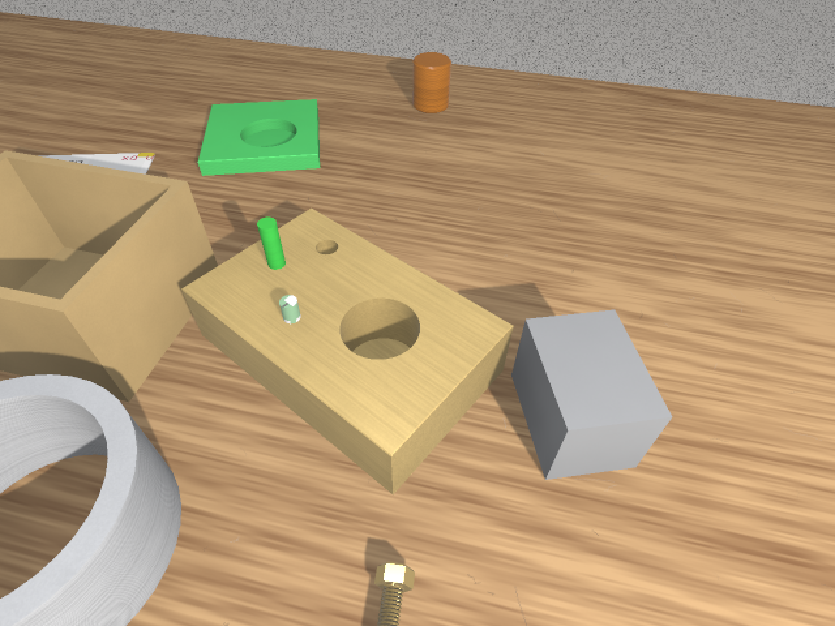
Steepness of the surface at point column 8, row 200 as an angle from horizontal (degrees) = 90°
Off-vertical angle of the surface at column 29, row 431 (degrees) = 0°
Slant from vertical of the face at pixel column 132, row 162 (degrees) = 90°
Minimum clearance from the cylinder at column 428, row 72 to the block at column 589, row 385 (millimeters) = 268 mm
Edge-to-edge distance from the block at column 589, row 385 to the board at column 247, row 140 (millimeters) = 218 mm
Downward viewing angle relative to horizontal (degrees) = 48°
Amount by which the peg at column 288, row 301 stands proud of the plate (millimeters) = 11 mm
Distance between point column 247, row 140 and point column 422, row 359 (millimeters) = 270 mm
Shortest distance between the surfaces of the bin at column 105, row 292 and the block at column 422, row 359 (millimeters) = 13 mm
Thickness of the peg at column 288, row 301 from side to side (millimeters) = 8 mm
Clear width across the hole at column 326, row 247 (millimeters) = 12 mm
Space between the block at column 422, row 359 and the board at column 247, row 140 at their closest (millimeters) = 95 mm
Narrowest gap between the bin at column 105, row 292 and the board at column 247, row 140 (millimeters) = 89 mm
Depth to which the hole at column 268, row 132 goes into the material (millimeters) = 9 mm
